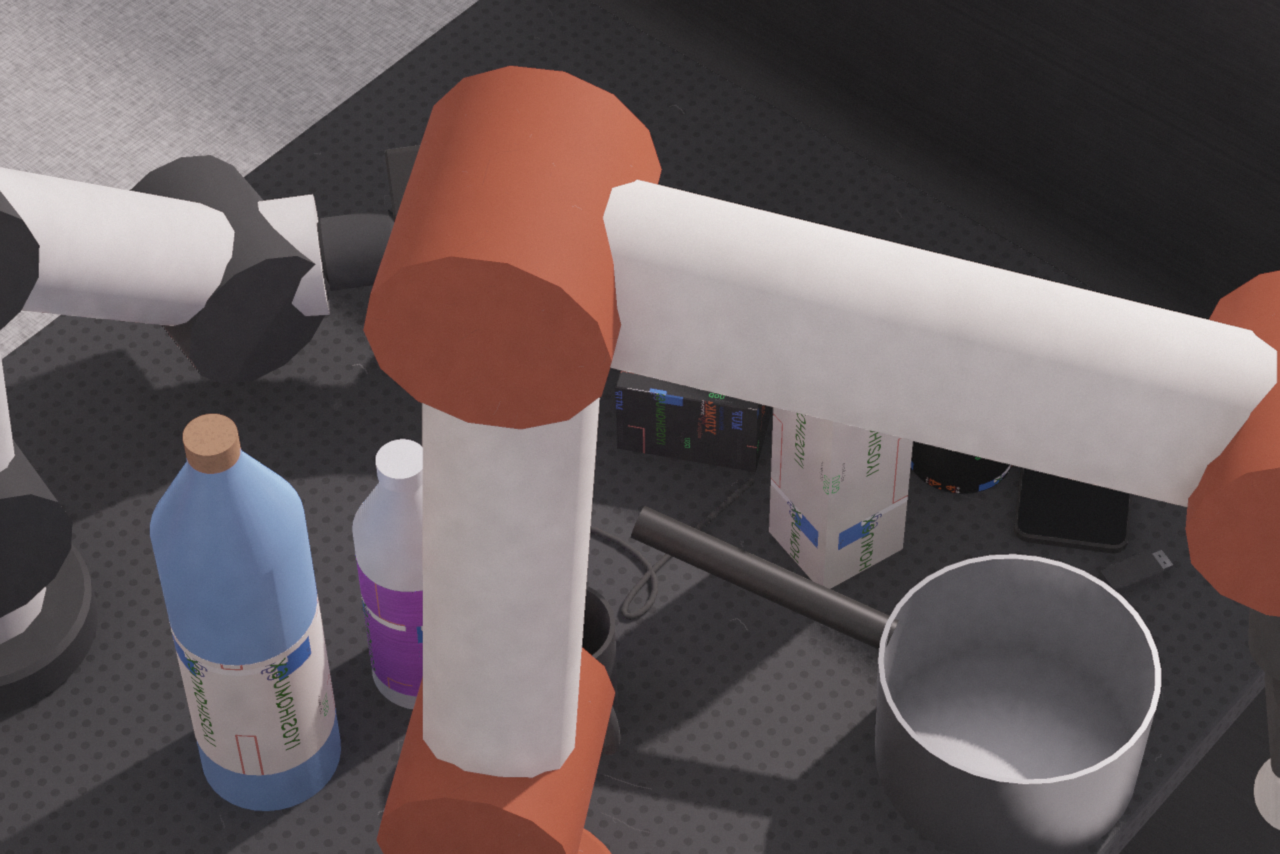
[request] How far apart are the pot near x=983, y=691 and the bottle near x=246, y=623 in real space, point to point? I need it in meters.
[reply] Roughly 0.49 m
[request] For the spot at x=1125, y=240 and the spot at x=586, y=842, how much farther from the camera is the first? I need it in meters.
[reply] Roughly 0.32 m
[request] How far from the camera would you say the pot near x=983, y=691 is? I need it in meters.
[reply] Roughly 1.85 m
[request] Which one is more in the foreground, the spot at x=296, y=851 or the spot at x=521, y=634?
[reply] The spot at x=521, y=634
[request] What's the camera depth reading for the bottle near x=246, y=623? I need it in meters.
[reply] Roughly 1.66 m
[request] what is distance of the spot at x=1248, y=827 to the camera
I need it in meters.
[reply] Roughly 2.41 m
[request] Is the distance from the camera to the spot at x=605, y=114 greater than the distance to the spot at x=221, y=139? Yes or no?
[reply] No
